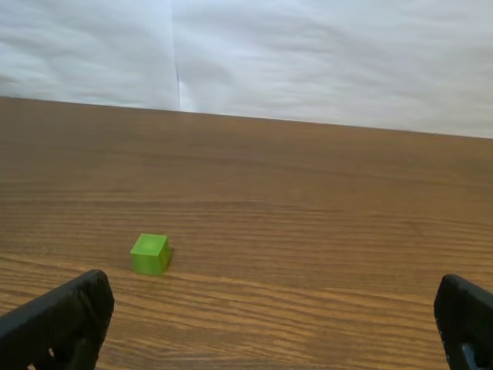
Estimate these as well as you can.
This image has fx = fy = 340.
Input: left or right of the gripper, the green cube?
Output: Pretty sure it's left.
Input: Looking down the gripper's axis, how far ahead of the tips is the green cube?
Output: Approximately 170 mm.
